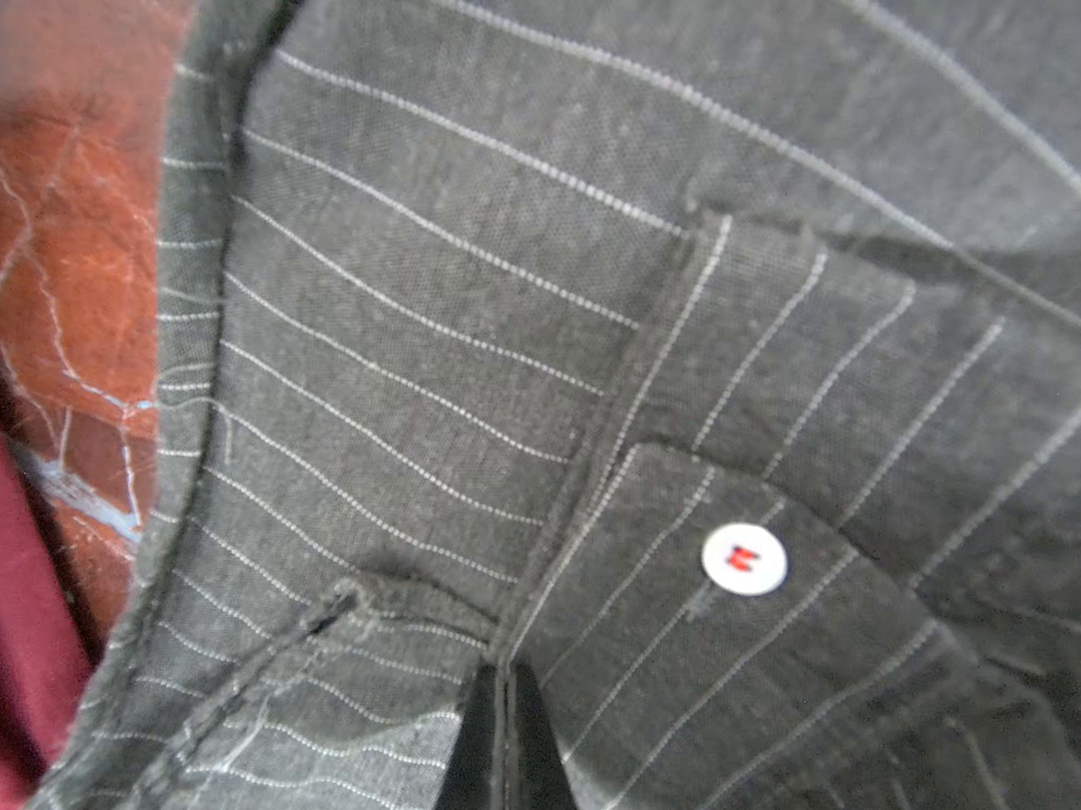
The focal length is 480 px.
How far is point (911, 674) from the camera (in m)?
0.081
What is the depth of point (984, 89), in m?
0.061
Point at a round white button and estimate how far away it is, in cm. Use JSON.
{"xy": [741, 554], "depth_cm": 8.1}
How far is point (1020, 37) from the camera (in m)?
0.059
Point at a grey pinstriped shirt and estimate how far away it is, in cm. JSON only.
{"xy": [608, 276], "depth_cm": 7.7}
